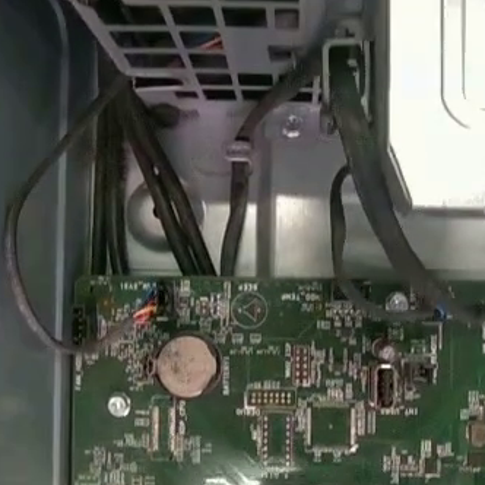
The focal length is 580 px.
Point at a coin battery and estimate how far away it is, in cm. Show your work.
Location: (187, 365)
Opposite edges: (188, 335), (188, 398)
Size in the image = 398 − 335 = 63 px
Physical size ≈ 2.1 cm
Depth = focal length × physical size ÷ size in the image = 580 × 2.1 ÷ 63 = 19.3 cm
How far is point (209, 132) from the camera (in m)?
0.216
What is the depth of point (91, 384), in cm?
19.8
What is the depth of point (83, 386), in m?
0.198
